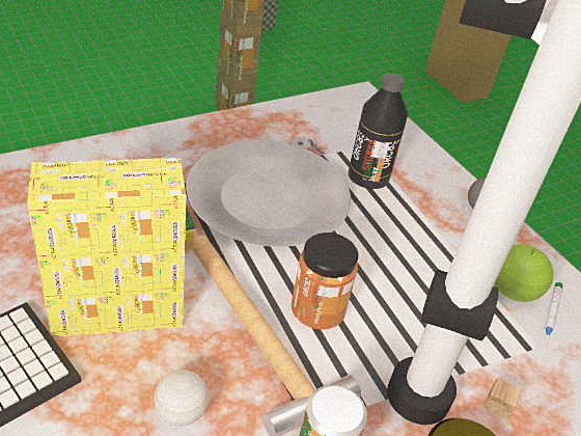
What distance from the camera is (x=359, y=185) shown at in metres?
1.046

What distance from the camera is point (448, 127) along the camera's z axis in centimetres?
269.3

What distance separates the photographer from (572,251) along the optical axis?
2.227 m

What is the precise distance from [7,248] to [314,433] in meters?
0.499

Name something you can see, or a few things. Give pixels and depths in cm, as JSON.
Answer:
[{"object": "box", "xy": [110, 243], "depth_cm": 68.7}, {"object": "plate", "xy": [268, 193], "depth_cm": 100.1}, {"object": "jar", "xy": [325, 280], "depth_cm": 76.6}]

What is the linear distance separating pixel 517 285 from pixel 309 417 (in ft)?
1.301

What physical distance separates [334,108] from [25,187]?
54.7 centimetres

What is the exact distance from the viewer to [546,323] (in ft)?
2.874

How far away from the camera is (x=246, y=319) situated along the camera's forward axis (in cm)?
79.8

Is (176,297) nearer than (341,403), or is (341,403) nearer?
(341,403)

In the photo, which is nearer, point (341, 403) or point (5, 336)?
point (341, 403)

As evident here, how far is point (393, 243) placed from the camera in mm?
959

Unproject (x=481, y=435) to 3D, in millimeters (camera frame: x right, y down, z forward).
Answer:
(195, 223, 707)

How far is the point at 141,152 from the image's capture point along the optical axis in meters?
1.046

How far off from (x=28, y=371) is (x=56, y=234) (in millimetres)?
163

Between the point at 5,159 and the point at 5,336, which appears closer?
the point at 5,336

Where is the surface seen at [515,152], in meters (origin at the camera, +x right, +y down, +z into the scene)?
(0.171, -0.050, 0.529)

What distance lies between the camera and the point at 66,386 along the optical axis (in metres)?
0.713
